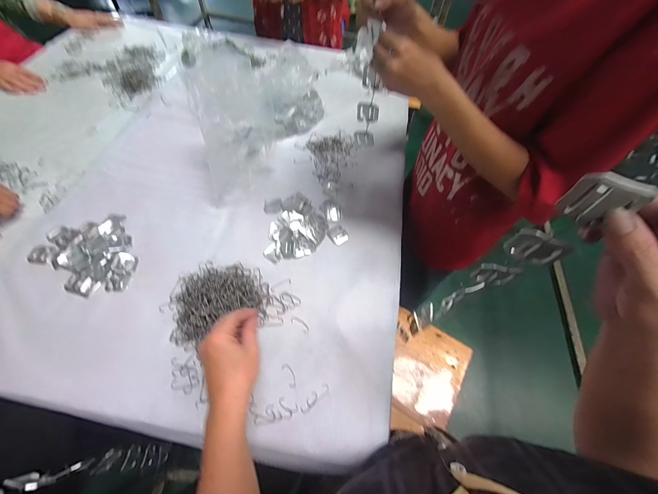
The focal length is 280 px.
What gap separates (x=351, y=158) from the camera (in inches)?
30.05

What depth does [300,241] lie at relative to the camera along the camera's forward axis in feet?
1.971

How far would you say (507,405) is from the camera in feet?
4.006

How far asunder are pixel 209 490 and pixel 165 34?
4.685 ft

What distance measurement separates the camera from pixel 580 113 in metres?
0.336

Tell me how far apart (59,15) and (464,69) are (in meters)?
1.499

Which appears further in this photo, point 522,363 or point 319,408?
point 522,363

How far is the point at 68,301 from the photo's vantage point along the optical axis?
1.719ft

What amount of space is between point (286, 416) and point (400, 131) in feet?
2.534

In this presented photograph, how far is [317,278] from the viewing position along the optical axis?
575 mm

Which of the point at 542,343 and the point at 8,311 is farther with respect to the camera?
the point at 542,343

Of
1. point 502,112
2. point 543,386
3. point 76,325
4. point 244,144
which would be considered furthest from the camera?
point 543,386

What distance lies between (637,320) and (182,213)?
29.63 inches

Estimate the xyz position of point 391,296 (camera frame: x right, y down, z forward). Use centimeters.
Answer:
(12.4, 9.9, 55.9)

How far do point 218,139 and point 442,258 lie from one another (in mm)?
622

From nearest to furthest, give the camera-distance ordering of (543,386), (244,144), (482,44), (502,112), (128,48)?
1. (502,112)
2. (482,44)
3. (244,144)
4. (128,48)
5. (543,386)

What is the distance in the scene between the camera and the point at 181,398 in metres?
0.453

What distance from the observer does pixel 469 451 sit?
0.910 ft

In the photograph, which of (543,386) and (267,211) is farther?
(543,386)

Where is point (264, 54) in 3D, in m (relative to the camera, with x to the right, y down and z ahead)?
(-0.238, -0.708, 1.034)

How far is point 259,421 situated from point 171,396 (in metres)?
0.150

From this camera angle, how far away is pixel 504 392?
1.248 meters

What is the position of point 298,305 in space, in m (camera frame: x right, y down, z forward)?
(-0.060, 0.114, 0.541)
